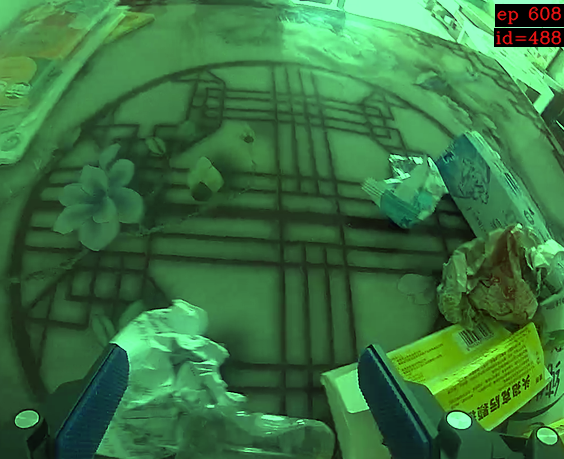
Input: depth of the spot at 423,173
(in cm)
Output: Around 23.3 cm.
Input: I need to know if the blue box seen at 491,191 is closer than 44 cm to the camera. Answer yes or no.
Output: Yes.
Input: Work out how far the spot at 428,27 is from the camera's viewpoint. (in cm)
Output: Around 271.1 cm.
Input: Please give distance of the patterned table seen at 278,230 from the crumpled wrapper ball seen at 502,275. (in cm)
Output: Around 15.0 cm.
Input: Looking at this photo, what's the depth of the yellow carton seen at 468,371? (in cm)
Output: Around 14.5 cm.
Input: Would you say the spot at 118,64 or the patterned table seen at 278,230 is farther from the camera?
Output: The spot at 118,64.
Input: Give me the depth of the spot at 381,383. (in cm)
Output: Around 9.2 cm.
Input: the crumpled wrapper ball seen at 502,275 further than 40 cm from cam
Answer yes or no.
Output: No.
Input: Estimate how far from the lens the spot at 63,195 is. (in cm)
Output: Around 22.0 cm.
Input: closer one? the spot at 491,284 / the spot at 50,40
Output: The spot at 491,284.
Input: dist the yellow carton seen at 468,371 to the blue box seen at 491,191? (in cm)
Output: Around 14.4 cm.
